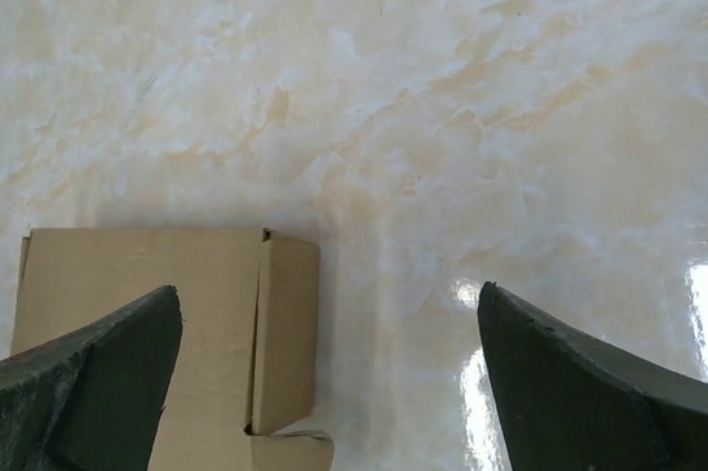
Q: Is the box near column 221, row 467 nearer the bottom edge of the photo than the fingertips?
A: Yes.
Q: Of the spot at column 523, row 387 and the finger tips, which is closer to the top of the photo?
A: The finger tips are nearer the top of the photo than the spot at column 523, row 387.
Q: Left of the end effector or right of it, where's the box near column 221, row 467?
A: To bring the tool in line with the box near column 221, row 467, nudge it left.
